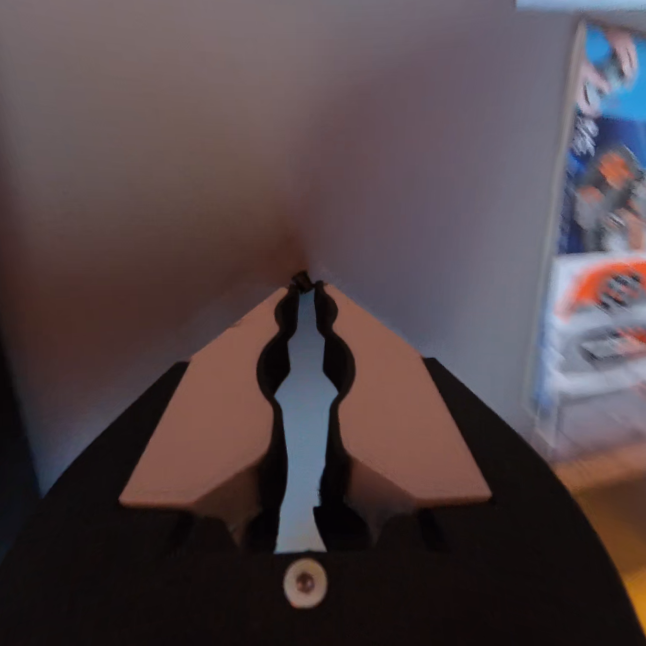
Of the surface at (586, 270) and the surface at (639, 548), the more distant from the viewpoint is the surface at (639, 548).
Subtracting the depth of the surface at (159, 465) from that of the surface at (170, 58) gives 0.061 metres.
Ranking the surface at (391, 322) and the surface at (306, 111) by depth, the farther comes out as the surface at (391, 322).
